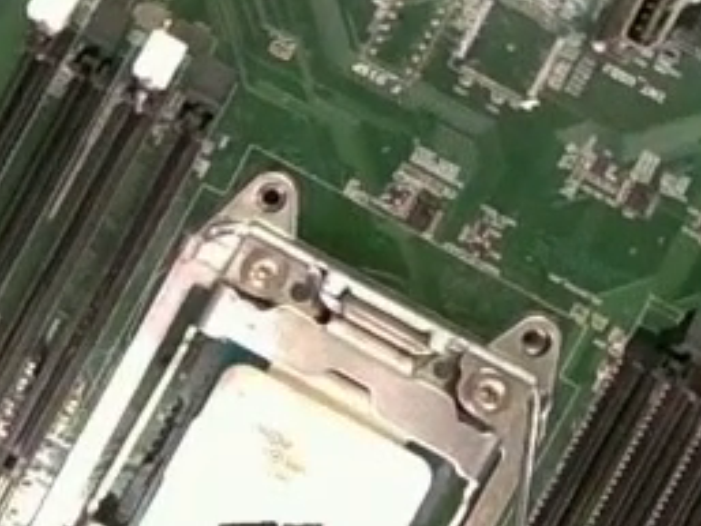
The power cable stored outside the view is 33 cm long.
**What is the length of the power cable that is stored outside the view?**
The power cable is 33 cm long.

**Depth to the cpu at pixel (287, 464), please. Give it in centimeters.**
About 19.9 centimetres.

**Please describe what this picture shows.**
The picture shows a close-up of a green circuit board with a processor held in a metal socket frame, flanked by banks of dark memory slots.

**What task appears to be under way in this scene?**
Computer motherboard assembly or servicing.

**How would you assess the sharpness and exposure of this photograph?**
The photograph is somewhat blurry, and its brightest areas near the bottom are overexposed.

